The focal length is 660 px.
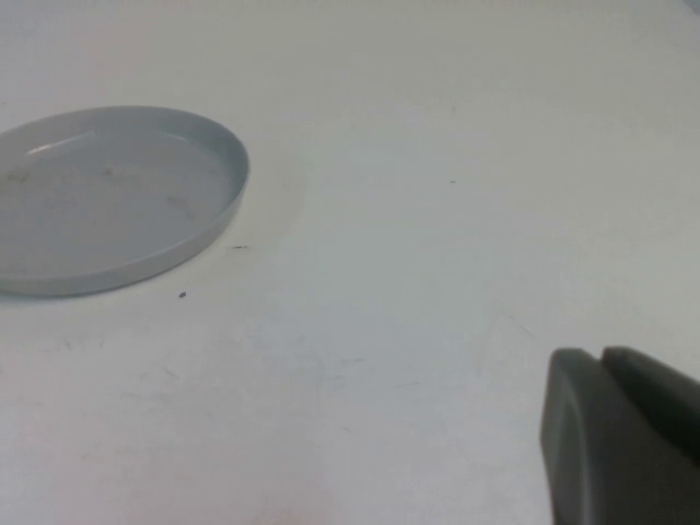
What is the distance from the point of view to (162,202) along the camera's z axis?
40.8 centimetres

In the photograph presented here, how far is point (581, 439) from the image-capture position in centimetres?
8.5

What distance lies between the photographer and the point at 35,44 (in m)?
0.616

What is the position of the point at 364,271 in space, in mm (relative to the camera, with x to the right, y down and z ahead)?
(9, -3, 362)

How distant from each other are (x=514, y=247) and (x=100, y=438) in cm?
23.7

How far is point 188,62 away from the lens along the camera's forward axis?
1.911 ft

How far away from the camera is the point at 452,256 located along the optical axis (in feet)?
1.222

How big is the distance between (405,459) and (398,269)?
0.402 feet

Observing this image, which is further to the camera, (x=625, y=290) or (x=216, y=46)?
(x=216, y=46)

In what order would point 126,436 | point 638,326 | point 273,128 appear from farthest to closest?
point 273,128, point 638,326, point 126,436

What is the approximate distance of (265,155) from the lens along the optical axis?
46.0cm

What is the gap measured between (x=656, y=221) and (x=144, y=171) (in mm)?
320

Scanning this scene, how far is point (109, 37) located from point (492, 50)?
356mm

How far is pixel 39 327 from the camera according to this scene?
0.329 meters

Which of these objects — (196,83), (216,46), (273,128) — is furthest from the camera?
(216,46)

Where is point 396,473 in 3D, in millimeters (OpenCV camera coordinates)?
(19, 78, 265)

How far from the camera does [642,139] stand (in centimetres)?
47.6

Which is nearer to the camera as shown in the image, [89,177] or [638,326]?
[638,326]

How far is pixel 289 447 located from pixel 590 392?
0.193m

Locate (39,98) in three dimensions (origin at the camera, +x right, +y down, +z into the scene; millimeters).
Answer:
(-242, -140, 527)

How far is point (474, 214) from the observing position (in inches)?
15.89

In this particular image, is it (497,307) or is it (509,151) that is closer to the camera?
(497,307)
